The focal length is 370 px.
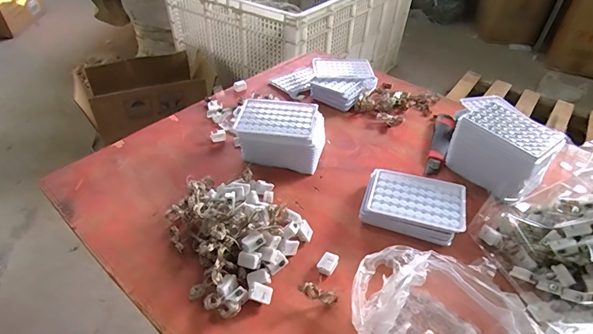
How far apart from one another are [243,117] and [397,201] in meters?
0.283

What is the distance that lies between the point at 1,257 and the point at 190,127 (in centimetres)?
77.9

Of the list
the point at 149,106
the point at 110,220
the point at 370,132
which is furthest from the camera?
the point at 149,106

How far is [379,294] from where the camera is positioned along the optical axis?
0.406 meters

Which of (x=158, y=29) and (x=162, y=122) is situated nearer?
(x=162, y=122)

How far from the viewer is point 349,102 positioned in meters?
0.755

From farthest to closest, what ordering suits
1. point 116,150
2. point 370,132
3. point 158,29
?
point 158,29 > point 370,132 > point 116,150

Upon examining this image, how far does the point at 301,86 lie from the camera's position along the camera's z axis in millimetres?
815

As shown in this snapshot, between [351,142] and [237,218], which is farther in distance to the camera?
[351,142]

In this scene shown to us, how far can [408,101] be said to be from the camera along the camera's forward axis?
78.1cm

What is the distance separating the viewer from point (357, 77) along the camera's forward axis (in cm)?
78.9

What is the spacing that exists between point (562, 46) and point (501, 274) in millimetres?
2104

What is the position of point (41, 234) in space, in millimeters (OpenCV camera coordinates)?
(-764, 203, 1096)

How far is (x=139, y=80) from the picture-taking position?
1416 mm

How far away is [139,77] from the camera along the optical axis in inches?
55.58

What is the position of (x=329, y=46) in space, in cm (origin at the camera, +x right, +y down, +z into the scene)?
(12.6, -45.2, 137.3)

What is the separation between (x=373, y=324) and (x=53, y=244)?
105.8 centimetres

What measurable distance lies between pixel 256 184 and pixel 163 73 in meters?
1.096

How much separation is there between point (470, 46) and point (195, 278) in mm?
2313

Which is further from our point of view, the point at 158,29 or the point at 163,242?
the point at 158,29

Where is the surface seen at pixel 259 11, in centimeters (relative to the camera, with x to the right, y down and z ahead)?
(-12.2, -51.9, 121.7)

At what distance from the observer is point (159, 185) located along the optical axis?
1.902ft

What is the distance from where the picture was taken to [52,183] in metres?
0.568
